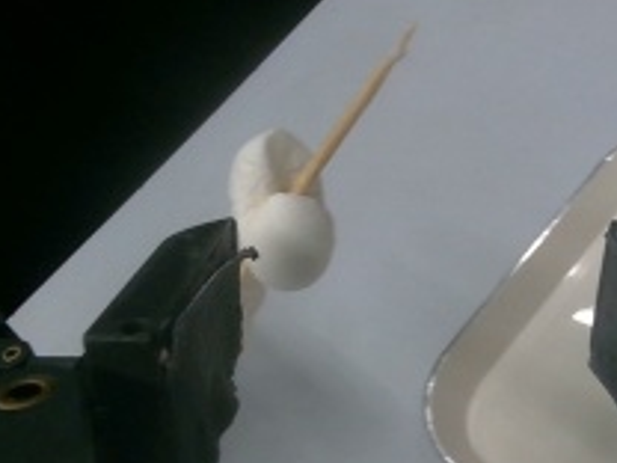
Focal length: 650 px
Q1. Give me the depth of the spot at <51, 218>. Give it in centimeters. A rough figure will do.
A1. 100 centimeters

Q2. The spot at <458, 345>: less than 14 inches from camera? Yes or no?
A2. yes

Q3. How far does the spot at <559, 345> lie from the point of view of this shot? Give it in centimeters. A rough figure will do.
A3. 22 centimeters

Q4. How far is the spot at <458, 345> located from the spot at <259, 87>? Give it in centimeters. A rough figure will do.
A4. 32 centimeters

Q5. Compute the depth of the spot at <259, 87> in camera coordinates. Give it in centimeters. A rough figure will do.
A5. 49 centimeters

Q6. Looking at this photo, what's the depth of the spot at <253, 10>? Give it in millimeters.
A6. 1079 millimeters

